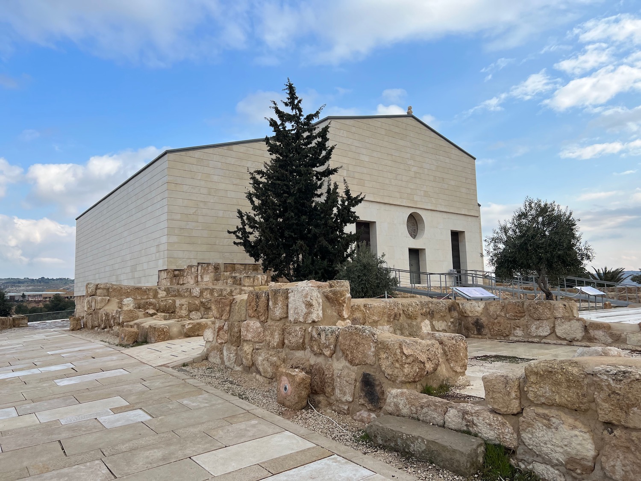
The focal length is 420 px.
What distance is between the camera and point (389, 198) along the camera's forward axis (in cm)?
2692

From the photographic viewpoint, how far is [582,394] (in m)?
2.46

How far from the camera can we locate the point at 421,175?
2928cm

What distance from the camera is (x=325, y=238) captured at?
17734 mm

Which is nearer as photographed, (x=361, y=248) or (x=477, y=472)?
(x=477, y=472)

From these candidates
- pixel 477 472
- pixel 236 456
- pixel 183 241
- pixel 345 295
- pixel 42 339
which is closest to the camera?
pixel 477 472

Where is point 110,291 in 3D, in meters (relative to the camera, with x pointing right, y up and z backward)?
(-6.78, -1.64, -13.52)

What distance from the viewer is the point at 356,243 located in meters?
21.5

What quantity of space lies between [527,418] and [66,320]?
29283 millimetres

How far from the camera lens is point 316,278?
17531 mm

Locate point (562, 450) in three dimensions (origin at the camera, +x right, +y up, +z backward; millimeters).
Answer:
(1431, -1243, -2475)

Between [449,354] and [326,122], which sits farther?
[326,122]

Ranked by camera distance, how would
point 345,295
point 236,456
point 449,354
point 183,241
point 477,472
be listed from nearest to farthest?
point 477,472
point 236,456
point 449,354
point 345,295
point 183,241

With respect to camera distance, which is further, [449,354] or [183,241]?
[183,241]

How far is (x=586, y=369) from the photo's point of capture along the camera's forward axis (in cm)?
247

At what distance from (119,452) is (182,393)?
5.86 ft

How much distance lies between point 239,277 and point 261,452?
45.2ft

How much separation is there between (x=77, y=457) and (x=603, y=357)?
3.84 meters

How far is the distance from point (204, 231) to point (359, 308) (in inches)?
715

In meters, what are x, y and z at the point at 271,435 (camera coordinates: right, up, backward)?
(-0.41, -1.66, -3.55)

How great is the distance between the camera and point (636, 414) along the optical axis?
222cm

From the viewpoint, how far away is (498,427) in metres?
2.75

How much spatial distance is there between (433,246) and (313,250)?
13.7m
